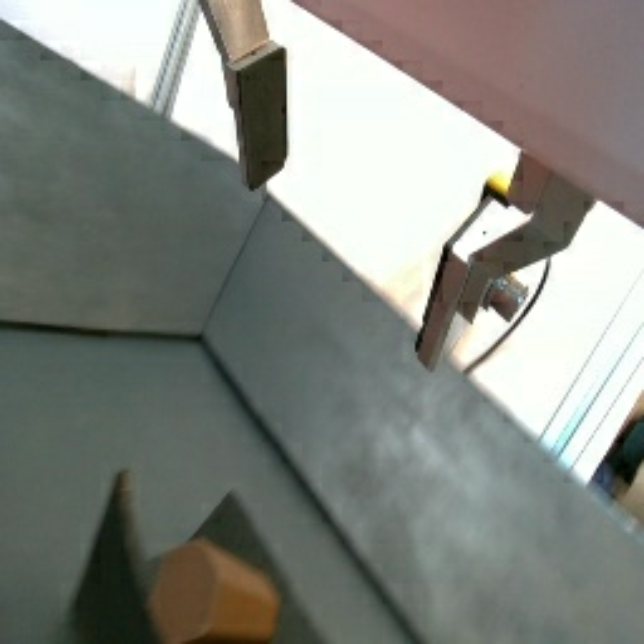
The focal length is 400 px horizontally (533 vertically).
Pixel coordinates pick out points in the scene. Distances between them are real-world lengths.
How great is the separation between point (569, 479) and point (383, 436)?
187 mm

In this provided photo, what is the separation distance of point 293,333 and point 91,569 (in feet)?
1.02

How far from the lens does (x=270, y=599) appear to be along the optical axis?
0.779 feet

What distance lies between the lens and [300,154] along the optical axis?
72.2 centimetres

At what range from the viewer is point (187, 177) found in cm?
50.0

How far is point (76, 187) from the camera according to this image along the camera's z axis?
0.39 m

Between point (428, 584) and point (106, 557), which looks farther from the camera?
point (428, 584)

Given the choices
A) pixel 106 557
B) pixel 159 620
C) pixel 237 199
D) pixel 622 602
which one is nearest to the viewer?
pixel 159 620

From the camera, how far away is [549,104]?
0.06 metres

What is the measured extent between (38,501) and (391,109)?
607 millimetres

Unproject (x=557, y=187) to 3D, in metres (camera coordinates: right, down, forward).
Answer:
(0.051, -0.022, 0.082)

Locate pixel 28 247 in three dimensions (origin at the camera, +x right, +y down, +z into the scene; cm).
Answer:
(-25.4, -5.2, 34.8)

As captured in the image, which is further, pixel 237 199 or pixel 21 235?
pixel 237 199

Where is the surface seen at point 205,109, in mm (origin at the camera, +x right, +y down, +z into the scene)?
(-242, -358, 868)

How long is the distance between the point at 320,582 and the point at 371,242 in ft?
1.33

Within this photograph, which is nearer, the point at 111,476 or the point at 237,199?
the point at 111,476

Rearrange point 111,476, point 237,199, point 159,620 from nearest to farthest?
1. point 159,620
2. point 111,476
3. point 237,199

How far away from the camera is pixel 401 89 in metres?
0.64

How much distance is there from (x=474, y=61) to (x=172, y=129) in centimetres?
49.3

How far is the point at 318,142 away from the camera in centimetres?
70.7

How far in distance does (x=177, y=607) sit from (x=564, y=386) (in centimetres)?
48.7

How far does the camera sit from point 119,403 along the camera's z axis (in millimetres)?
347

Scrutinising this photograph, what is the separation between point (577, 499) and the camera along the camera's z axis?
381 mm
